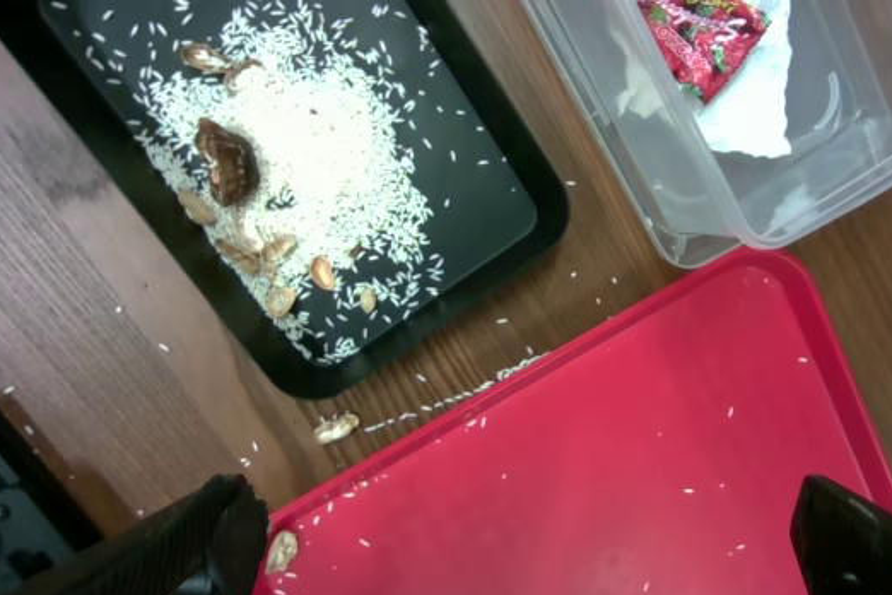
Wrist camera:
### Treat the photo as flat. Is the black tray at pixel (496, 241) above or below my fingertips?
above

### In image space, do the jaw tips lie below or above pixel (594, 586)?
above

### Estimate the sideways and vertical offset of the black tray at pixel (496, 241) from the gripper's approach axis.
left by 2.0 cm, down by 4.1 cm

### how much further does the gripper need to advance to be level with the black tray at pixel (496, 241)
25.3 cm

